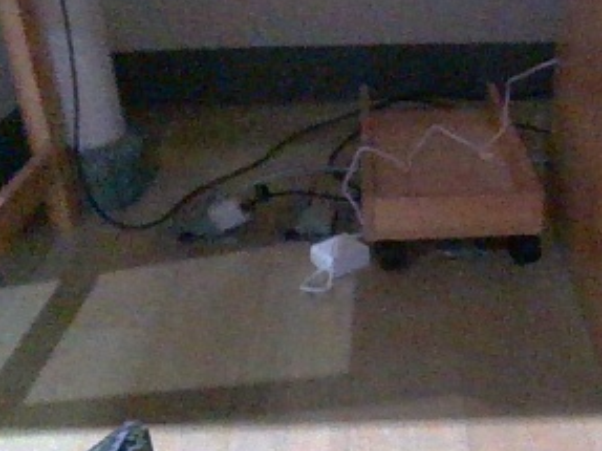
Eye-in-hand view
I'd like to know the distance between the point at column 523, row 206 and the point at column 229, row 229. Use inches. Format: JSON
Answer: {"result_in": 18.2}
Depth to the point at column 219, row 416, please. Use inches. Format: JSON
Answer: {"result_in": 37.3}
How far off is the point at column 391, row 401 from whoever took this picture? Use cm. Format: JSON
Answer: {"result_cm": 93.9}
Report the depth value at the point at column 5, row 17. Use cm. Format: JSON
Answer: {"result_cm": 120.7}
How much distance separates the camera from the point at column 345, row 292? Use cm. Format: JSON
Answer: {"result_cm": 114.7}
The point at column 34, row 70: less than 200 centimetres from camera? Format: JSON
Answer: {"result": true}
